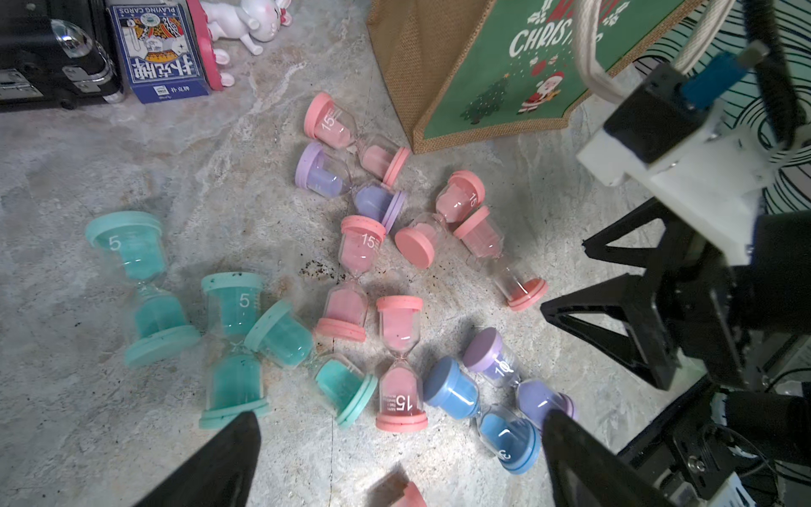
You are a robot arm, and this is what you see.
State the lateral offset of the white rabbit figurine seen at x=254, y=18 with respect to the gripper tips. Use centimetres. Roughly is fine. Reply in plain English.
For the white rabbit figurine seen at x=254, y=18: 15 cm to the left.
Measure how far the bag seen at x=477, y=60 is from the gripper's fingertips. Use centimetres. Roughly is fine. Reply in plain English.
Around 26 cm to the bag seen at x=477, y=60.
What is the depth gap between the gripper fingertips and the white rabbit figurine seen at x=254, y=18, along the approach direction only? Use centimetres. Roughly is fine. Reply in plain English.
30 cm forward.
